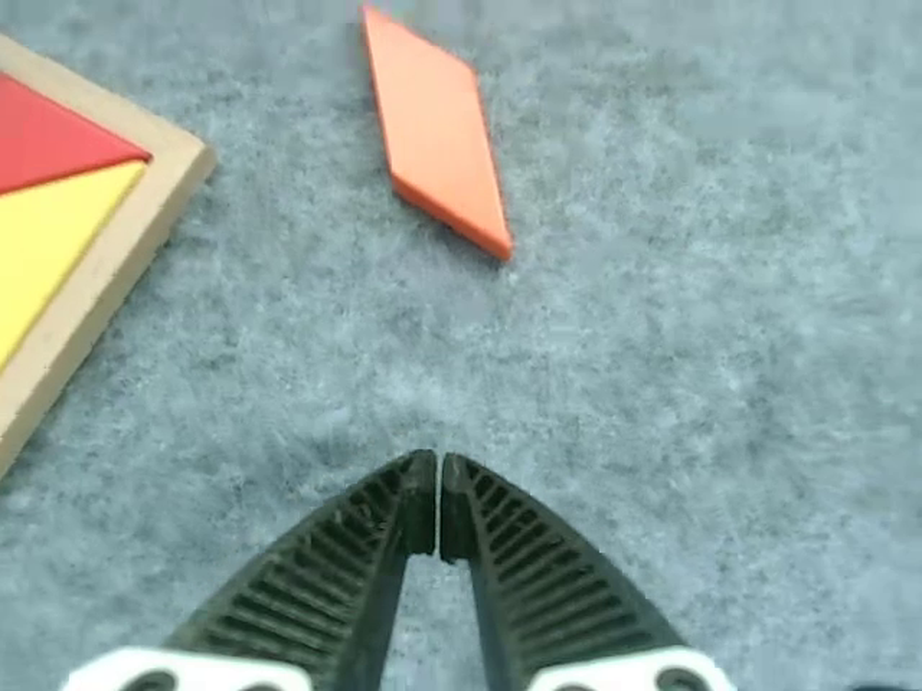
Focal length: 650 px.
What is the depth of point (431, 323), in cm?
15.9
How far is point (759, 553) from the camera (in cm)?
14.6
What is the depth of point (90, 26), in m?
0.180
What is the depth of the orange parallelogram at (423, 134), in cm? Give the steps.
Physical size: about 2.6 cm
Edges: (383, 144), (485, 121)
Size in pixels = sqrt((485 - 383)^2 + (144 - 121)^2) = 105 px
Distance from the camera = focal length * physical size / size in pixels = 650 * 2.6 / 105 = 16.1 cm
